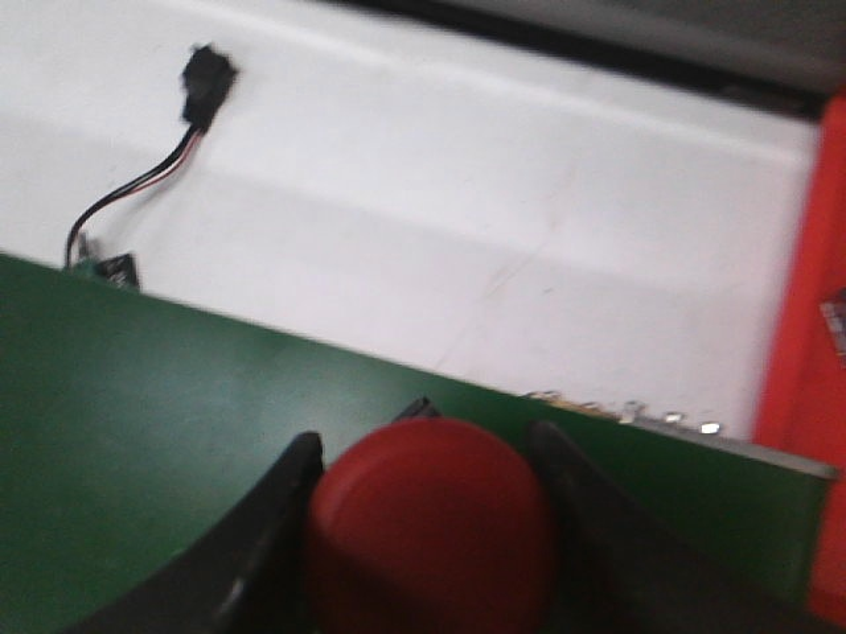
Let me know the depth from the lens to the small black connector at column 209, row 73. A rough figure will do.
33 cm
